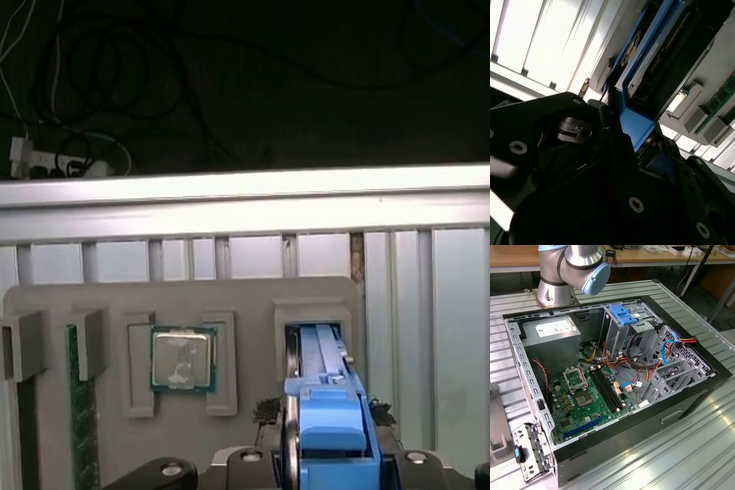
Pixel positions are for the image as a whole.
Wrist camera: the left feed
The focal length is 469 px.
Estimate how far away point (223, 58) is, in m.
1.089
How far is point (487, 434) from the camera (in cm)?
28.1
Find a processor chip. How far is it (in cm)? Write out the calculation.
Pixel: (183, 359)
Endpoints: (150, 358), (215, 358)
Size in the image = 215 - 150 = 65 px
True size ≈ 3.7 cm
Distance from the camera = focal length * true size / size in the image = 469 * 3.7 / 65 = 26.7 cm
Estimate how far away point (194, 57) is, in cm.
109.1
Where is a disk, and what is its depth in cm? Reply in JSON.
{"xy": [326, 426], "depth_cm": 12.3}
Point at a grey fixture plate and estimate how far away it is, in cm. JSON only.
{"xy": [254, 295], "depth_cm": 27.1}
